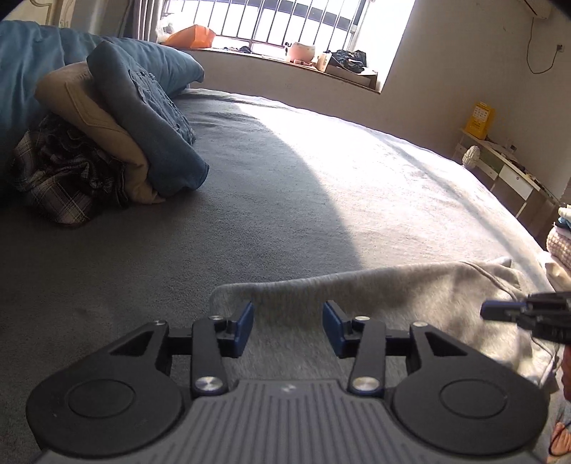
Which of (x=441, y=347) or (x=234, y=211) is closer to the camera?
(x=441, y=347)

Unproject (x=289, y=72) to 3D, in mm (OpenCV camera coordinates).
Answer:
(13, -1019, 1361)

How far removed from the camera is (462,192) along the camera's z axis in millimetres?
697

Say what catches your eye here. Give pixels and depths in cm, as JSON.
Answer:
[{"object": "grey sweatshirt", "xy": [410, 296], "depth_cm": 24.7}, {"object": "low cabinet", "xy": [506, 175], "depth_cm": 123.2}, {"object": "bed", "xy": [285, 213], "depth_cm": 34.4}]

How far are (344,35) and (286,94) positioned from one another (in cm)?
106.8

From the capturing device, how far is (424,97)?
1440 millimetres

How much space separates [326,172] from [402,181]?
22.1cm

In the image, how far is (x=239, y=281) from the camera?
0.245m

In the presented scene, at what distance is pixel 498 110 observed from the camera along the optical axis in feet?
4.602

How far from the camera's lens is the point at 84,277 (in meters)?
0.192

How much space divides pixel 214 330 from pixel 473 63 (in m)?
2.216

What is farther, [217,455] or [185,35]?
[185,35]

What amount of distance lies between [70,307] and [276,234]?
0.233m

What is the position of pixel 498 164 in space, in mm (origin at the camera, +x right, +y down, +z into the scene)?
(1392, -519, 1292)

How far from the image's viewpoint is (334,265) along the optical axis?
0.961 feet

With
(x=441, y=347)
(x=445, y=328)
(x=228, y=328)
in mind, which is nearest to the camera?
(x=441, y=347)

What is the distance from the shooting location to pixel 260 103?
0.787 m

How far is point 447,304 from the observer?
249 millimetres
